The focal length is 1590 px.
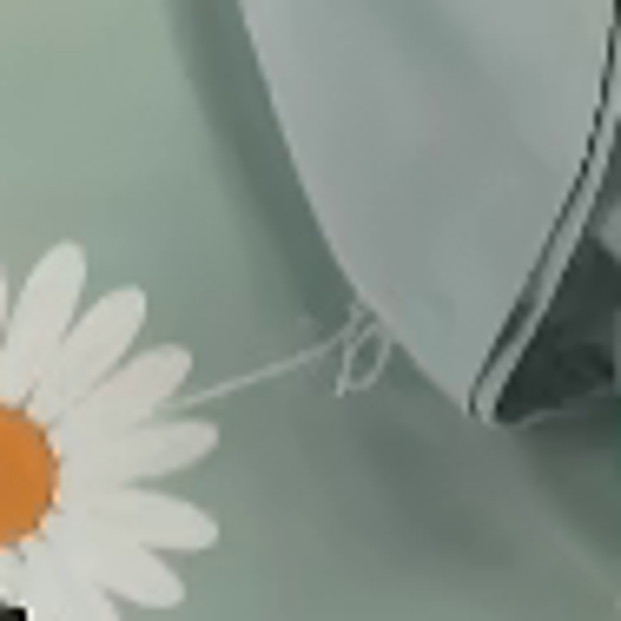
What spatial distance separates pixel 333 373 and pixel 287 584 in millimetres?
59

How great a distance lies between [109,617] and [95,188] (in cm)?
11.1

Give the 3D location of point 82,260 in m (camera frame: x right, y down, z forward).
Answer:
(-0.057, -0.012, 0.402)

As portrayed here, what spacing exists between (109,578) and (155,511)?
0.069 feet

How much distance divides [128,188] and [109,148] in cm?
1.1

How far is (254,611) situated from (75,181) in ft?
0.402

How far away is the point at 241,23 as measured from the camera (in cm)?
40.5

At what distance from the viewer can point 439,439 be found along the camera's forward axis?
16.92 inches

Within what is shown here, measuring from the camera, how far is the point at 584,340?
0.416 m

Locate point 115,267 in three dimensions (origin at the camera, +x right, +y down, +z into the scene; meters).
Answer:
(-0.049, -0.011, 0.404)

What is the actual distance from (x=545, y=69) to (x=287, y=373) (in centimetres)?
10.5

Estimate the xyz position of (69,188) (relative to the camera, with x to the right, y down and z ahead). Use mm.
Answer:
(-60, -30, 399)

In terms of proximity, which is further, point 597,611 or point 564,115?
point 597,611

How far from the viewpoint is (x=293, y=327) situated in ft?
1.367

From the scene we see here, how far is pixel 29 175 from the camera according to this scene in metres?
0.396

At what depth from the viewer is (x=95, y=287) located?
1.322 feet

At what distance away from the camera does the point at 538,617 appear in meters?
0.443

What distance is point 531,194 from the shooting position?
38.2 cm

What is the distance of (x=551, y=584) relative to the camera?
1.451ft
